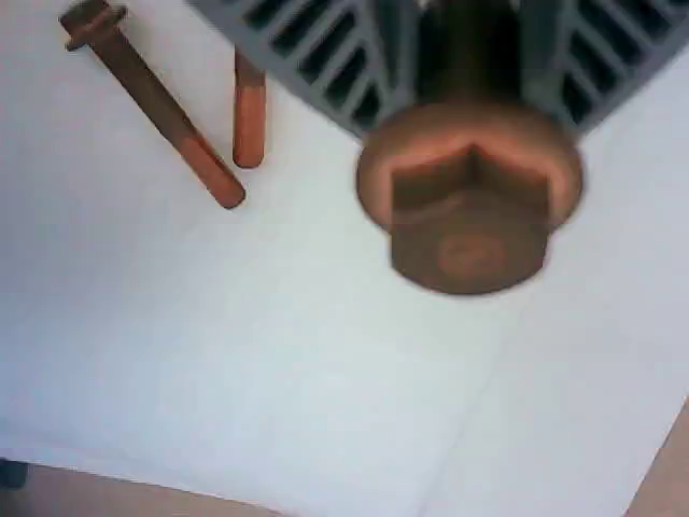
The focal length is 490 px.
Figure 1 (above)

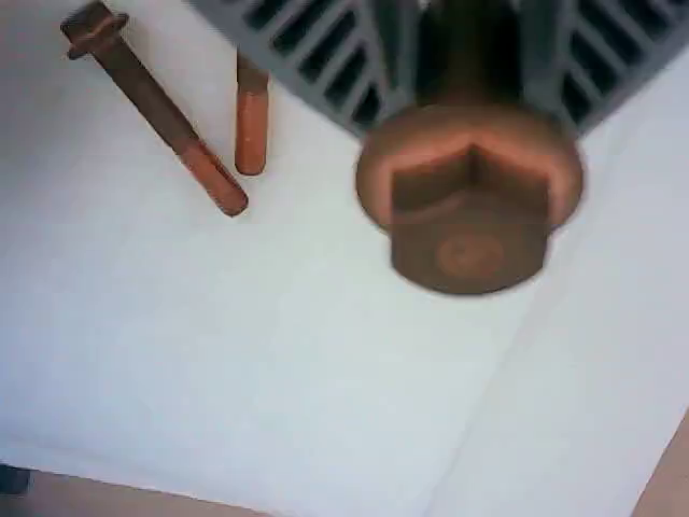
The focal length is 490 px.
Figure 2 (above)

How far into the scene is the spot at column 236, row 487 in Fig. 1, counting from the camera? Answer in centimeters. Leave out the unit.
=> 27.1
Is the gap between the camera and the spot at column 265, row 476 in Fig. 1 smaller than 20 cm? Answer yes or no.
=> no
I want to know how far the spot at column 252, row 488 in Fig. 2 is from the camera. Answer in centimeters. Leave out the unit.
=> 27.8
